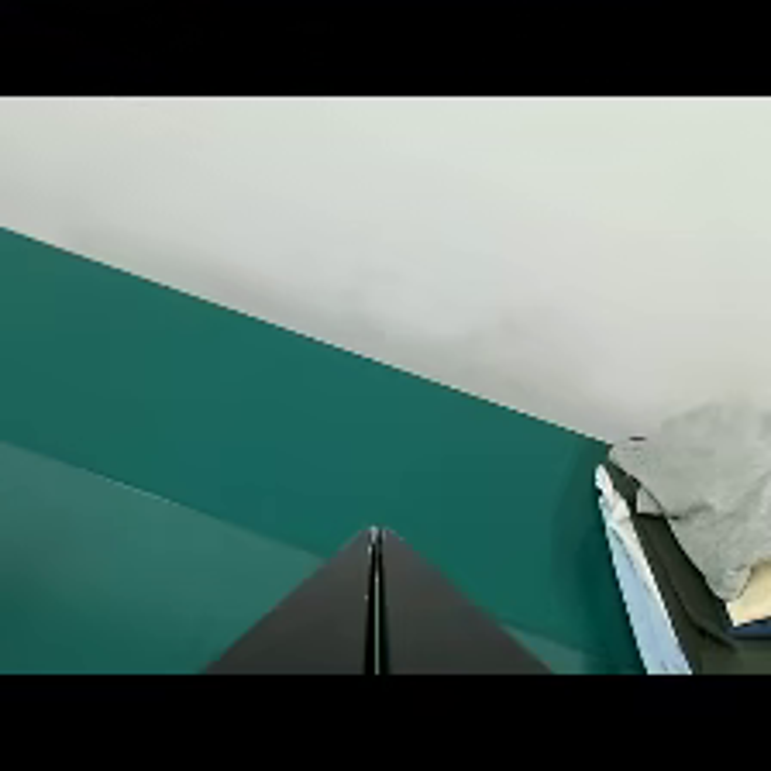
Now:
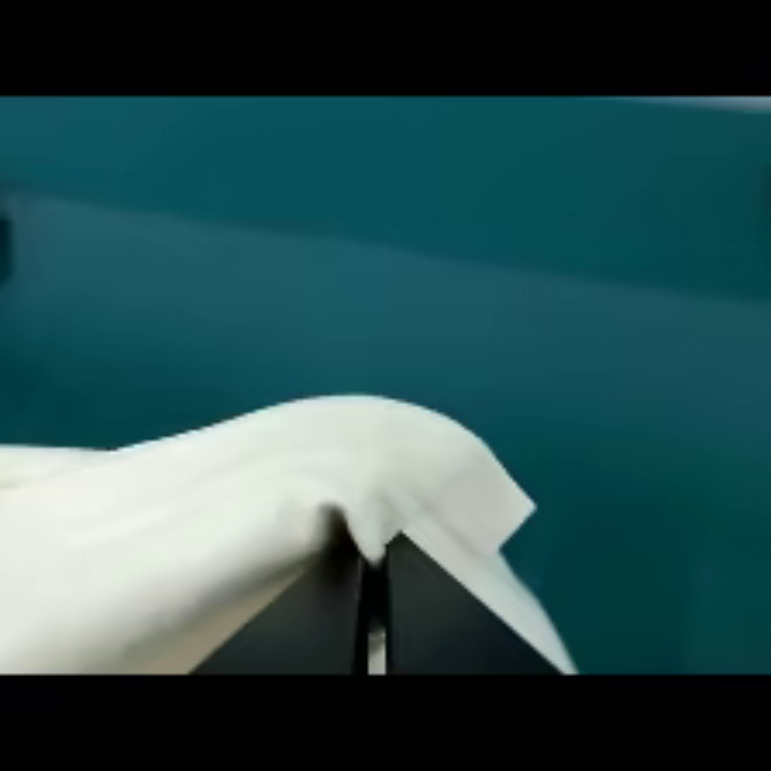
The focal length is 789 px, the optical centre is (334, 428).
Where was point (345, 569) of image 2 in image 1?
on the gripper
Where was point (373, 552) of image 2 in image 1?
moved
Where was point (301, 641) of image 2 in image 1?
on the gripper
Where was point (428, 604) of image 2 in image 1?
on the gripper
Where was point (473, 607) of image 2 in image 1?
on the gripper
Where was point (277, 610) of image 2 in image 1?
on the gripper
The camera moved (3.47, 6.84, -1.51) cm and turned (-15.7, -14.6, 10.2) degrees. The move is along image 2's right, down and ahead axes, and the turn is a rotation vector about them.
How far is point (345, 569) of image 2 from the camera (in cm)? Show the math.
Same point in image 1: it moves with the camera, so can't triangulate
Depth ≈ 14.2 cm
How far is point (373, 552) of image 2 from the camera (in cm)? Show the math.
Same point in image 1: it moved, so can't triangulate
Depth ≈ 15.1 cm
